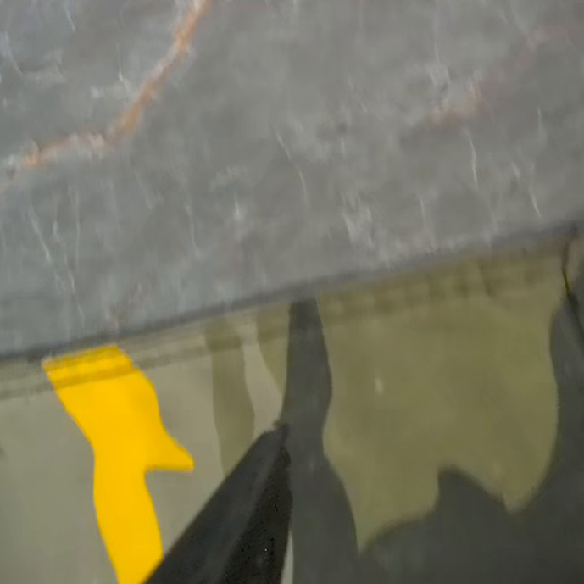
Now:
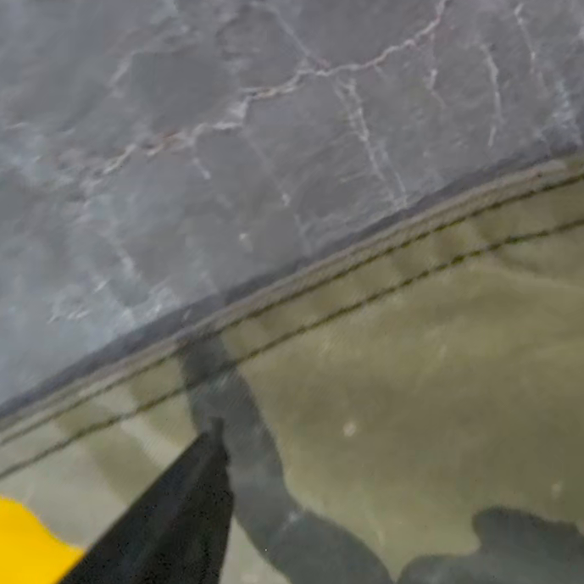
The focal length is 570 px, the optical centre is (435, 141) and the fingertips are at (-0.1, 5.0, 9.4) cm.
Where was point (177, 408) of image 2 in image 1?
[280, 345]
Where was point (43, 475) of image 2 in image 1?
[179, 373]
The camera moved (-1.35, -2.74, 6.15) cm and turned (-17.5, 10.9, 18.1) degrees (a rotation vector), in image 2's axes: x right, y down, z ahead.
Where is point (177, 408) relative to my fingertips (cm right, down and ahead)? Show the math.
In image 1: (280, 345)
Lens distortion: small
Corrected for the turn = (280, 345) rotated by (17.5, -10.9, -18.1) degrees = (219, 225)
Shift in y = 225 - 408 = -183 px
Pixels from centre = 225 - 141 = 84 px
Depth = (focal length · move down - pixels from centre · move ahead) / shift = (570 · (-2.74) - 84 · 6.15) / (-183) = (-1561.8 - 516.6) / (-183) = -2078.4 / (-183) = 11.4 cm
Right of the camera ≈ -5.2 cm
Down from the camera ≈ 5.0 cm
From the fingertips = (right, down, depth) - fingertips = (-5.2, 5.0, 11.4) - (-0.1, 5.0, 9.4) = (-5.1, 0.0, 2.0) cm
Would the fingertips close on that exact spot? no
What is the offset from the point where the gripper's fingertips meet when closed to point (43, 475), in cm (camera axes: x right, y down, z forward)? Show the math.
In image 1: (179, 373)
Lens distortion: small
Corrected for the turn = (179, 373) rotated by (17.5, -10.9, -18.1) degrees = (131, 284)
Shift in y = 284 - 475 = -191 px
Pixels from centre = 284 - 141 = 143 px
Depth = (focal length · move down - pixels from centre · move ahead) / shift = (570 · (-2.74) - 143 · 6.15) / (-191) = (-1561.8 - 879.45) / (-191) = -2441.25 / (-191) = 12.8 cm
Right of the camera ≈ -8.8 cm
Down from the camera ≈ 7.1 cm
From the fingertips = (right, down, depth) - fingertips = (-8.8, 7.1, 12.8) - (-0.1, 5.0, 9.4) = (-8.7, 2.1, 3.4) cm
Would the fingertips close on that exact spot? no
